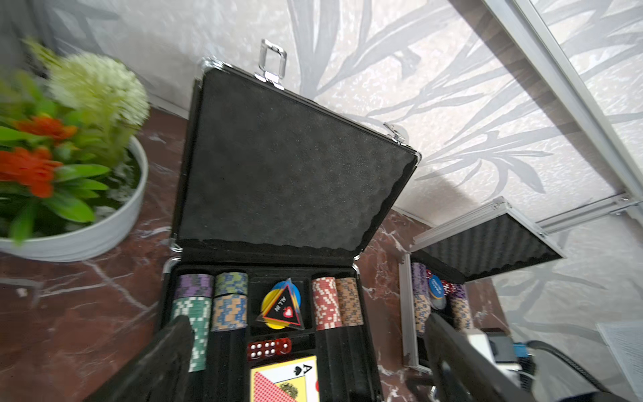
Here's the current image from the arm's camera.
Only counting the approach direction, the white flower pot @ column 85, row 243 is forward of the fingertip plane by 9.6 cm.
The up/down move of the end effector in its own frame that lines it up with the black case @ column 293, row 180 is 2.0 cm down.
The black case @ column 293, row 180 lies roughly 20.7 cm from the fingertips.
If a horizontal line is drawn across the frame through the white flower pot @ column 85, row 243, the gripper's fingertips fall below it.
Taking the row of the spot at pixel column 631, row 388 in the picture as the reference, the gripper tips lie above it.
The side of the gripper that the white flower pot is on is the left.
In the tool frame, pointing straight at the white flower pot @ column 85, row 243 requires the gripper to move down.
